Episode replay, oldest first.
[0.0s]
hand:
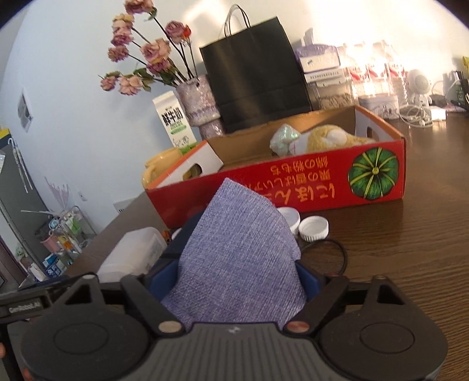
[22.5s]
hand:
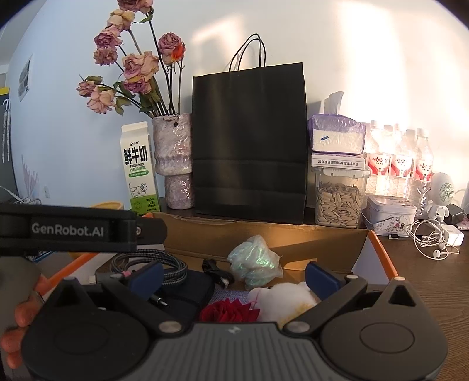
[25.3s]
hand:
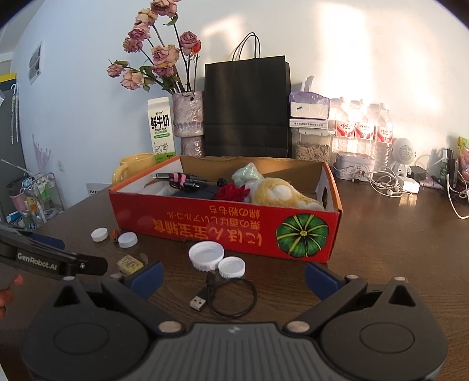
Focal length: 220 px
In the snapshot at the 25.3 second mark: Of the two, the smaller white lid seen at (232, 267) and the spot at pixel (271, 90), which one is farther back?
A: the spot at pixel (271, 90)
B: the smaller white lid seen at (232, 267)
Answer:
A: the spot at pixel (271, 90)
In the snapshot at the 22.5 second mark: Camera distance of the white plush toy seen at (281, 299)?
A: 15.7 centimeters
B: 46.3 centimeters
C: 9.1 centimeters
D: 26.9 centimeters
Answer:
A: 15.7 centimeters
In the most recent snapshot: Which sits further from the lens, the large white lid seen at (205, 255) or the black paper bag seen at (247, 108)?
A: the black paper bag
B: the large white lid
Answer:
A: the black paper bag
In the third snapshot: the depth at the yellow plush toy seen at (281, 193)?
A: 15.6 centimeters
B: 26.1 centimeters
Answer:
B: 26.1 centimeters
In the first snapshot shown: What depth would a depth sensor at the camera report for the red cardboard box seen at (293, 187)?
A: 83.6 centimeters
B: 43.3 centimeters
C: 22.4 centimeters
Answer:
C: 22.4 centimeters
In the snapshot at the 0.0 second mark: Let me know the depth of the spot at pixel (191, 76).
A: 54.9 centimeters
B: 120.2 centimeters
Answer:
A: 54.9 centimeters
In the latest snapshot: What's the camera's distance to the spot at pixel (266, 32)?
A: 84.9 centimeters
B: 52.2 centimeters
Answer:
B: 52.2 centimeters
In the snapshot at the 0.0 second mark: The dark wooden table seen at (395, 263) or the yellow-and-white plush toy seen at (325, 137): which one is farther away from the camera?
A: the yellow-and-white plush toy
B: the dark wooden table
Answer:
A: the yellow-and-white plush toy
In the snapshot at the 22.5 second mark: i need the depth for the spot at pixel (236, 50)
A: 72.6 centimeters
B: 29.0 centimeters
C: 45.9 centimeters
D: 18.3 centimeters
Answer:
C: 45.9 centimeters
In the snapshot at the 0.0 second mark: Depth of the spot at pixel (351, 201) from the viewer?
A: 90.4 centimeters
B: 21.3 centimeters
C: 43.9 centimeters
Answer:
B: 21.3 centimeters
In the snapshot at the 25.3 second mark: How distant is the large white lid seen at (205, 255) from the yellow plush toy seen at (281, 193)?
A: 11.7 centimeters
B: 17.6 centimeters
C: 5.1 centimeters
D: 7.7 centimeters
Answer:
A: 11.7 centimeters
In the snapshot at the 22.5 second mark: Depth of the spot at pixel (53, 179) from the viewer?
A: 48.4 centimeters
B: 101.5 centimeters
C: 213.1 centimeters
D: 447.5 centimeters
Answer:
B: 101.5 centimeters
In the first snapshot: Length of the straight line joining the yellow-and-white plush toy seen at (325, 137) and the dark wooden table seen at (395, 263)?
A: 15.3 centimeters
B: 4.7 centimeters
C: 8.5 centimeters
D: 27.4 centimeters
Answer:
A: 15.3 centimeters
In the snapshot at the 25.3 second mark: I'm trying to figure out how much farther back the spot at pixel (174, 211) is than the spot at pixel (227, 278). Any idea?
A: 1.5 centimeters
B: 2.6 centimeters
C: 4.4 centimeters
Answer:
C: 4.4 centimeters
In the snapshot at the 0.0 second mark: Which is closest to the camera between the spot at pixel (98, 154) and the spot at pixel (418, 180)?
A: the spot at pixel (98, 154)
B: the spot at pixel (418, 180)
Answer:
B: the spot at pixel (418, 180)
